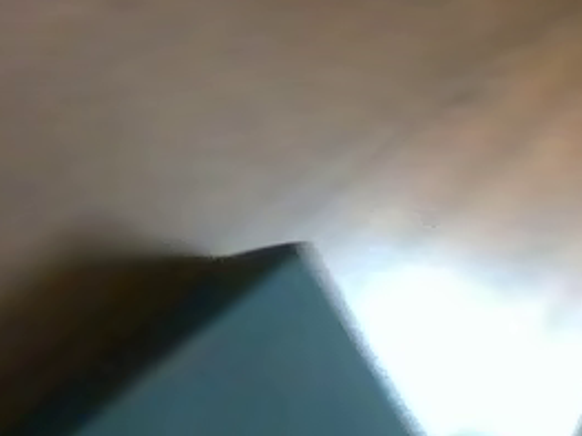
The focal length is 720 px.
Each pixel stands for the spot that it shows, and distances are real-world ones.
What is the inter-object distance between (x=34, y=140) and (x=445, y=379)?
310 millimetres

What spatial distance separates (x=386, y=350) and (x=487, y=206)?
156 millimetres

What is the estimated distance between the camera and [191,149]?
0.43 meters

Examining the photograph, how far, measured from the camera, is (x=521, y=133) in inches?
23.56

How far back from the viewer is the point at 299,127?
0.47 meters

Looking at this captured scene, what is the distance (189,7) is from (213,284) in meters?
0.17

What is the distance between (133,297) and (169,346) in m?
0.08

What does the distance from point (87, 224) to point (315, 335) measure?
0.13 meters

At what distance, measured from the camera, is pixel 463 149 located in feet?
1.82

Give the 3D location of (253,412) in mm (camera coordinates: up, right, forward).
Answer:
(-89, -16, 336)

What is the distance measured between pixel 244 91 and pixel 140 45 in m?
0.07

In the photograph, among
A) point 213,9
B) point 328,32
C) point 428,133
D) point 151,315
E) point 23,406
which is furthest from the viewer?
point 428,133

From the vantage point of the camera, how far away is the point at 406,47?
53.4 centimetres

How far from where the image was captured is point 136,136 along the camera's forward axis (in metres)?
0.41

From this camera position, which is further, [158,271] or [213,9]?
[213,9]

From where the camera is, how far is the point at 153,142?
419 millimetres

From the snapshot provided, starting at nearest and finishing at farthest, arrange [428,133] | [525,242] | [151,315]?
[151,315] → [428,133] → [525,242]

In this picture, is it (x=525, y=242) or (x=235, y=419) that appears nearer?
(x=235, y=419)

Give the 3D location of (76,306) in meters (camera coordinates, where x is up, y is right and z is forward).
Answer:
(-0.045, -0.104, 0.385)

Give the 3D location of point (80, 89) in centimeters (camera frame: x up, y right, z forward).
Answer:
(6.6, -10.5, 40.3)

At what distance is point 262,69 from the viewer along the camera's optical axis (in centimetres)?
46.3

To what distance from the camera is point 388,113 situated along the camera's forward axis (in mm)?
515

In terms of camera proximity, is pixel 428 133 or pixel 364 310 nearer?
pixel 364 310
